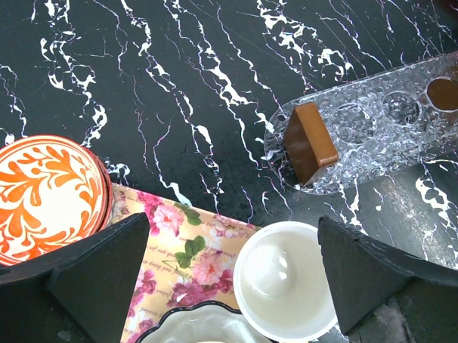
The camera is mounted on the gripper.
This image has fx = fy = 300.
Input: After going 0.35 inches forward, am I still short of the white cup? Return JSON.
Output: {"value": true}
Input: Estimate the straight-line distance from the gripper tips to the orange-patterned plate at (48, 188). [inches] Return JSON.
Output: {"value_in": 9.2}
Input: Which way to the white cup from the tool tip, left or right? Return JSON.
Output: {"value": "right"}
